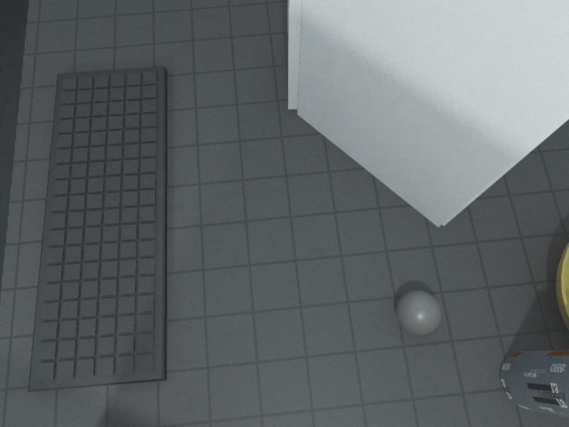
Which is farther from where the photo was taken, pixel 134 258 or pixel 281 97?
pixel 281 97

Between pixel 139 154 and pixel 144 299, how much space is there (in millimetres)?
163

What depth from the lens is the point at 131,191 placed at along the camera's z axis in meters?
0.487

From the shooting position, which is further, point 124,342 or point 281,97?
point 281,97

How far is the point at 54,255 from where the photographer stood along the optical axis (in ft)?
1.525

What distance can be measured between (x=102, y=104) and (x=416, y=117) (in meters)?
0.357

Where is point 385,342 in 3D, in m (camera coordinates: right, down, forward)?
(0.102, 0.131, 0.453)

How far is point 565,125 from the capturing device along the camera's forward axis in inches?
20.89

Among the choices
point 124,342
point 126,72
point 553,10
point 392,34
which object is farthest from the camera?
point 126,72

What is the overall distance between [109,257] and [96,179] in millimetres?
91

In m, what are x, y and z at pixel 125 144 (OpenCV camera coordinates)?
(-0.181, -0.078, 0.508)

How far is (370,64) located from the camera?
0.365m

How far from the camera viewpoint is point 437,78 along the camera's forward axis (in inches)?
12.71

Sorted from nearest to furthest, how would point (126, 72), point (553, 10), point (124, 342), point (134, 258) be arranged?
point (553, 10), point (124, 342), point (134, 258), point (126, 72)

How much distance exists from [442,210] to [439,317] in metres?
0.108

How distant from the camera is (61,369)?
430 millimetres

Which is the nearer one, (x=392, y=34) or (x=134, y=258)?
(x=392, y=34)

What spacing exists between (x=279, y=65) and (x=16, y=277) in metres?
0.385

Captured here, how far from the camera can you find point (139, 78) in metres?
0.532

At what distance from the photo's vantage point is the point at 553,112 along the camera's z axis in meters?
0.272

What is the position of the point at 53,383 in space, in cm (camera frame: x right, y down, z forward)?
(-22.1, 16.2, 42.9)

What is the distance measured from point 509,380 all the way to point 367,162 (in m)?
0.256

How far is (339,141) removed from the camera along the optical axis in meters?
0.508
